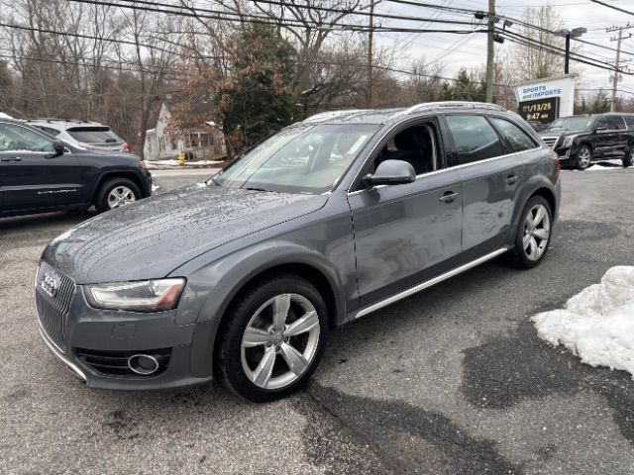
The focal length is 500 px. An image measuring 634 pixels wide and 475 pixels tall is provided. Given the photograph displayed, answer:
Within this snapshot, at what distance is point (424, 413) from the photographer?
2.68 meters

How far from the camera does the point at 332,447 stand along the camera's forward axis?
244 cm

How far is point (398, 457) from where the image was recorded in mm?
2340

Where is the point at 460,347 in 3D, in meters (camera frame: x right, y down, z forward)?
(0.98, 0.76, 3.41)

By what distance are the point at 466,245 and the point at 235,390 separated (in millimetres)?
2230

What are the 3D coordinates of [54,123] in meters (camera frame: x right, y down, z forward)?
(-4.80, -2.10, 9.12)

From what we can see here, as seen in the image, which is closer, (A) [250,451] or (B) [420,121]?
(A) [250,451]

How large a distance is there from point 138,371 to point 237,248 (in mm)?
783

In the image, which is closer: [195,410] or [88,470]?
[88,470]

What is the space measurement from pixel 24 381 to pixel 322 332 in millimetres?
1883

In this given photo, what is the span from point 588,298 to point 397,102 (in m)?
35.5

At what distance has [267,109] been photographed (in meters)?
26.3

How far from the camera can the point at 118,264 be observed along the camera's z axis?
2.53 metres

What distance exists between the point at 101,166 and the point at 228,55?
1974cm

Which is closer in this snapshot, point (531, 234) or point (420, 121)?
point (420, 121)

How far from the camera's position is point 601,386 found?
2840 millimetres

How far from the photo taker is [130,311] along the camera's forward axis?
2402mm

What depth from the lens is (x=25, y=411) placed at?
109 inches

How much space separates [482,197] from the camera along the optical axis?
13.5 feet

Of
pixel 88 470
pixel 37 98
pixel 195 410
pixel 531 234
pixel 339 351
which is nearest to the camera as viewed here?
pixel 88 470

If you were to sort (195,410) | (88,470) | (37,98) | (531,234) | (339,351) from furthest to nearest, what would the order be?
(37,98) > (531,234) > (339,351) > (195,410) > (88,470)

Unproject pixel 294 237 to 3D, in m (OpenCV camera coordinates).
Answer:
(-0.13, 0.00, 2.84)

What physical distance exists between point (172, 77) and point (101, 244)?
34941mm
